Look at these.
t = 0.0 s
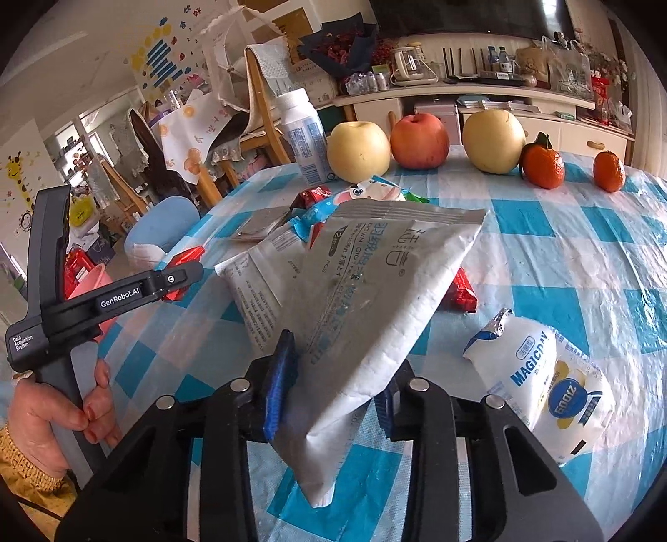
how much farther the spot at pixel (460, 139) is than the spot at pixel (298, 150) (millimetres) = 709
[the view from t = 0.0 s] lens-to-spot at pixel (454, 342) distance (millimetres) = 132
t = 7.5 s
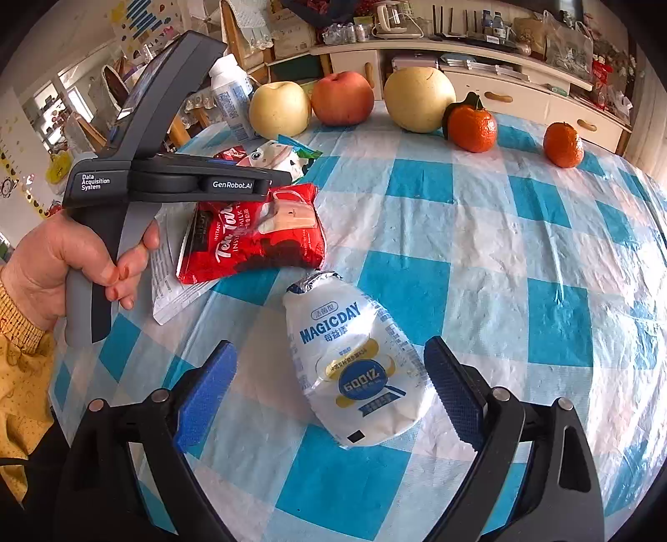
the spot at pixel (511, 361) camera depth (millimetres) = 108
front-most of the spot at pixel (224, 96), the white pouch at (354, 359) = white pouch at (354, 359)
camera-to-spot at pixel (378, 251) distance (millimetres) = 168
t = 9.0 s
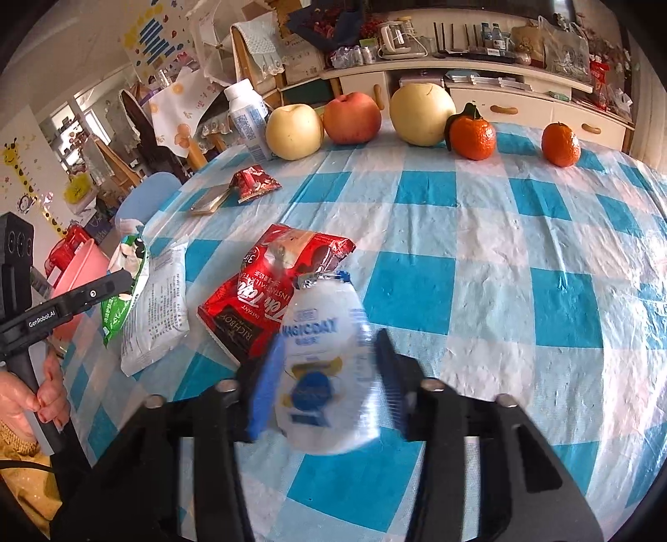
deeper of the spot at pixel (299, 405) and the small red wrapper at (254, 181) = small red wrapper at (254, 181)
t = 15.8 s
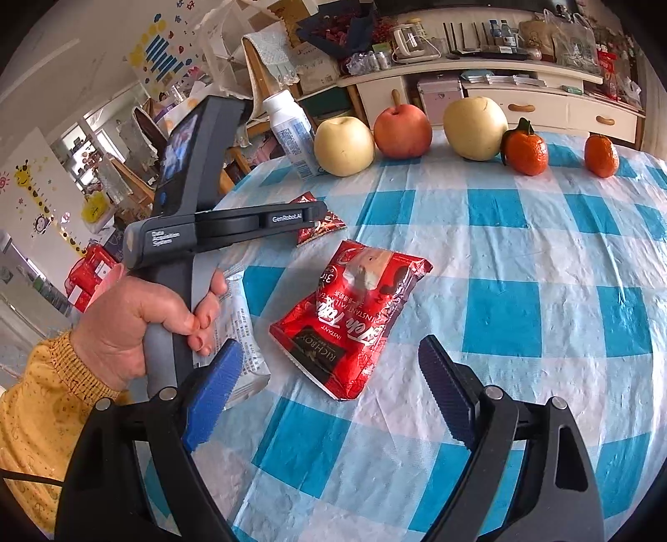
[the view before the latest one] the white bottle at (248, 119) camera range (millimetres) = 304
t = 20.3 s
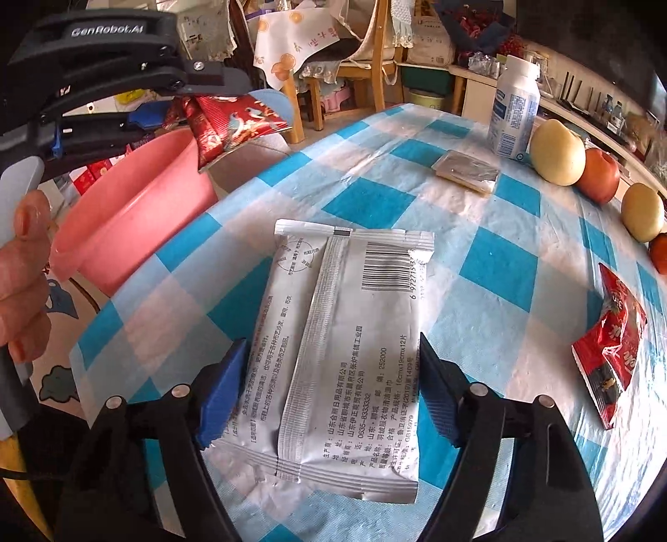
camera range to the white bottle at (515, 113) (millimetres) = 191
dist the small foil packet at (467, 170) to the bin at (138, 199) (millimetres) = 282
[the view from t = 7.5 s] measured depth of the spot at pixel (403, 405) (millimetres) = 95
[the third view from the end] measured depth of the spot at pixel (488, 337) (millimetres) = 120
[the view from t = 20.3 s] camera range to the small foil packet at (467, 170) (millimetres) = 199
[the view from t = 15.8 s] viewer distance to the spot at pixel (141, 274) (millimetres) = 129
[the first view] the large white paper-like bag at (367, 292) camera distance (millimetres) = 95
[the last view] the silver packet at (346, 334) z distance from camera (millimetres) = 107
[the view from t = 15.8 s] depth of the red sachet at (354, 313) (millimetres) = 165
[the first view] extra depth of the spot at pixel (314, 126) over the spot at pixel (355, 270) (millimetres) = 176
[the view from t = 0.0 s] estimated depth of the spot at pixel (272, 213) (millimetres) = 292
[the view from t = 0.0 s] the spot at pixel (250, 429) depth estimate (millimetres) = 61
